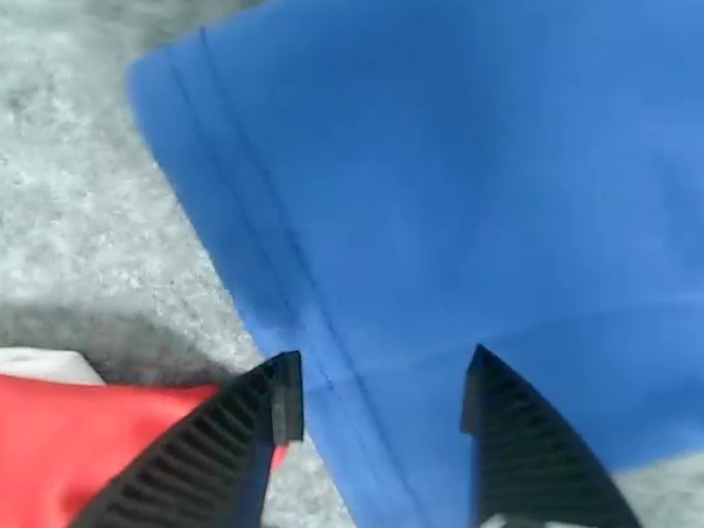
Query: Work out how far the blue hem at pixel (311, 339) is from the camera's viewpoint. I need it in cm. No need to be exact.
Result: 15 cm.
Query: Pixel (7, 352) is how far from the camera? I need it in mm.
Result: 146 mm.
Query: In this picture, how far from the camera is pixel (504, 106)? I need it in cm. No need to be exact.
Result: 13 cm.
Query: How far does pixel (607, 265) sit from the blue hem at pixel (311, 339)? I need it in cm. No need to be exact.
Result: 8 cm.
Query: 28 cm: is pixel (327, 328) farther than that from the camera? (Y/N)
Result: N.
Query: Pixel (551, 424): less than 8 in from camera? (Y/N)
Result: Y.
